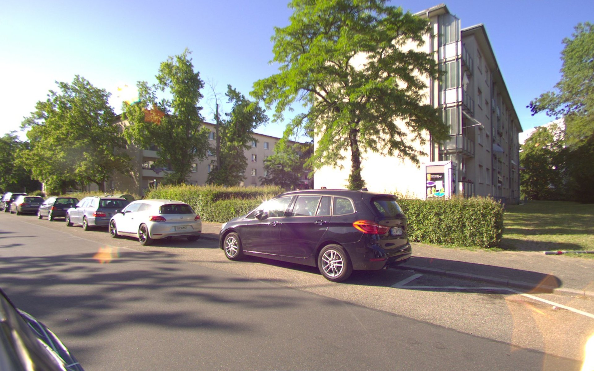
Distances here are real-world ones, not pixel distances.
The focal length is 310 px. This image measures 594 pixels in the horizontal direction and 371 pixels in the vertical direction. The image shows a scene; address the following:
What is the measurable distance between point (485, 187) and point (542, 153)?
64748mm

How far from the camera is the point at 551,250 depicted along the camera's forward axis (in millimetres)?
7427

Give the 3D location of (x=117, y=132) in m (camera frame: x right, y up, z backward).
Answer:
(-24.21, 7.05, -42.69)

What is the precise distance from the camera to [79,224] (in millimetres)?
13881

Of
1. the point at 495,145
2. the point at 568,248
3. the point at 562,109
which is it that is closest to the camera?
the point at 568,248

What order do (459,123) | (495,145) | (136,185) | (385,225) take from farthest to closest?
(136,185)
(495,145)
(459,123)
(385,225)

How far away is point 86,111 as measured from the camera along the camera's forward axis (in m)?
44.5

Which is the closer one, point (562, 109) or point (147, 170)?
point (562, 109)

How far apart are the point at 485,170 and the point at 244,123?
24182 millimetres

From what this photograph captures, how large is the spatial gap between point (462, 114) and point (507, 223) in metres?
11.6

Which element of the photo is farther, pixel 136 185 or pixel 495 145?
pixel 136 185

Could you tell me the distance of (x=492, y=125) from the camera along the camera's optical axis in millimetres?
26226

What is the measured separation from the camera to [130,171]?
4003 cm

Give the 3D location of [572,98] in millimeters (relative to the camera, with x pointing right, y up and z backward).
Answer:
(28941, 8608, -31933)

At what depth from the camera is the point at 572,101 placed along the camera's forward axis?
30.7 metres

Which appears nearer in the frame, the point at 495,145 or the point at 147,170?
the point at 495,145

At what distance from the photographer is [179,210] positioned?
31.2 feet

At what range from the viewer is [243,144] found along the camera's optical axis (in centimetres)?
3559

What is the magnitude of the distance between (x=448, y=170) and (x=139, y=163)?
42585 mm

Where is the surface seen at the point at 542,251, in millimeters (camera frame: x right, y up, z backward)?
(6157, -1599, -7611)

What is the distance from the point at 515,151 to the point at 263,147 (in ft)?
138

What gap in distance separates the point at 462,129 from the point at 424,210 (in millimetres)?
10946

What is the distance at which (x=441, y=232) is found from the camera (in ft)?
28.8
